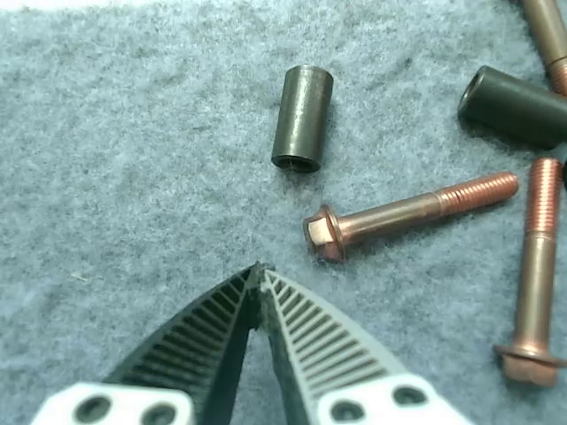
- Quick check: how far is the bolt at pixel (407, 213) from the point at (513, 193)? No need to be exact.
- ~4 centimeters
- Can you tell how far the point at (513, 193) is from the camera? No need to be exact.
- ~14 centimeters
- How far off is the sleeve at pixel (301, 118) from the point at (395, 76)? No need to be exact.
- ~4 centimeters
- What is the depth value of the point at (395, 76)? No need to be exact.
- ~15 centimeters
- What distance separates the bolt at pixel (407, 213) from the camera? No need to be exact.
- ~13 centimeters
- So is the sleeve at pixel (301, 118) further from the camera than 27 centimeters, would you say?
- No
- Quick one: depth of the point at (69, 135)? No need to be exact.
- ~16 centimeters
- the depth at the point at (218, 179)? No need to be exact.
- ~15 centimeters
